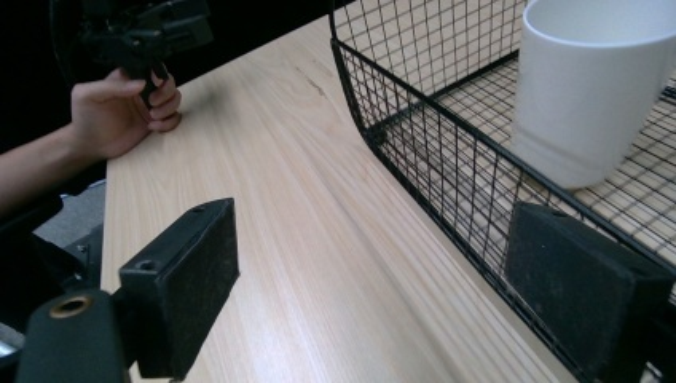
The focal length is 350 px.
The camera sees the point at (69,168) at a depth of 402 mm.
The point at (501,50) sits 354 mm from the camera.
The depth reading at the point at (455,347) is 191 mm.
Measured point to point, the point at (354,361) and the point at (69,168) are 401 mm apart.
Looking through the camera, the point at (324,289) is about 234 mm away.
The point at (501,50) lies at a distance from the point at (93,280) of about 1442 mm.
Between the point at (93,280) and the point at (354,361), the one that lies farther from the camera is the point at (93,280).
